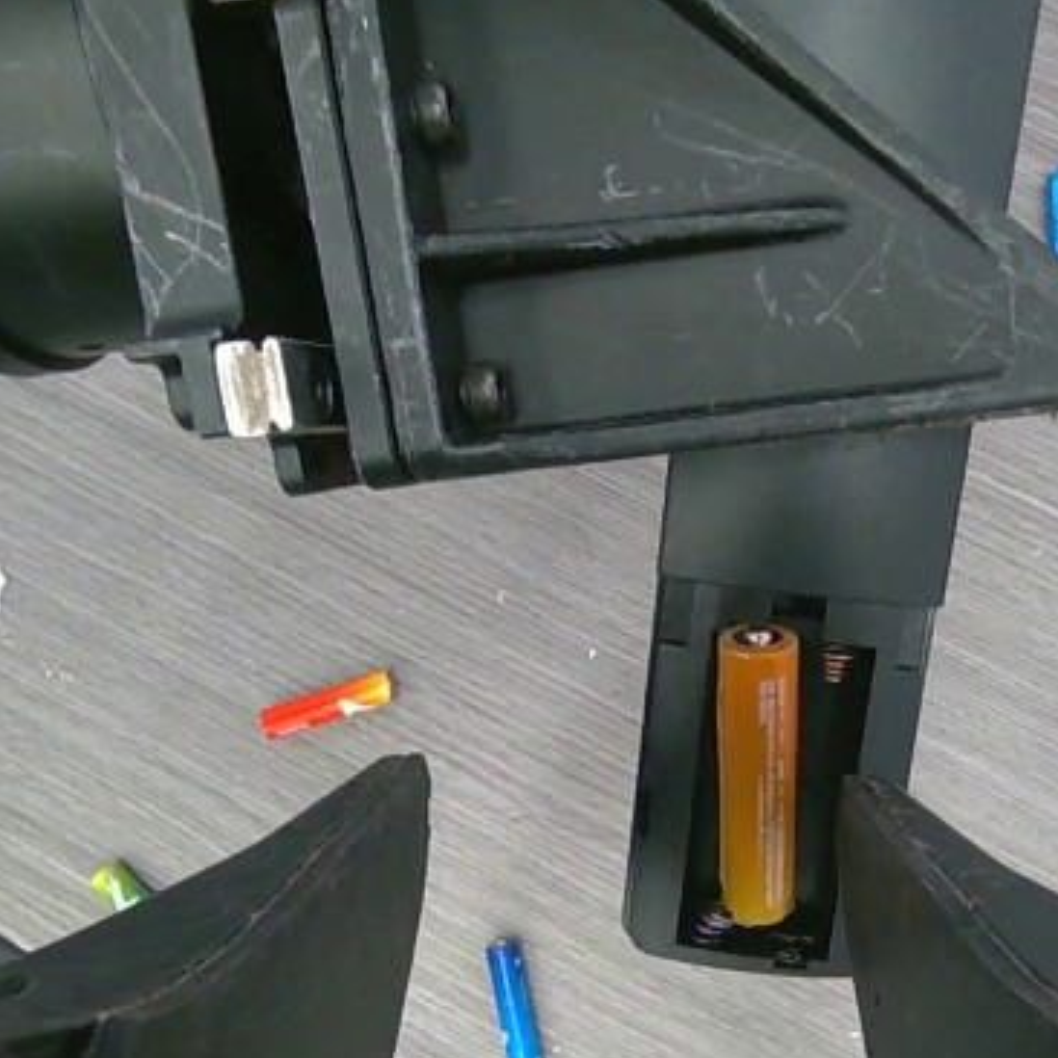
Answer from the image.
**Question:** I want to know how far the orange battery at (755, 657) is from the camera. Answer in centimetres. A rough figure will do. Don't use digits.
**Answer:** fourteen centimetres

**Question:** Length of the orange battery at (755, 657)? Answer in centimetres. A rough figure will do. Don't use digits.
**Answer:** four centimetres

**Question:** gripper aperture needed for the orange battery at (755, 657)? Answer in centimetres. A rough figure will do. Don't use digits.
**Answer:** one centimetre

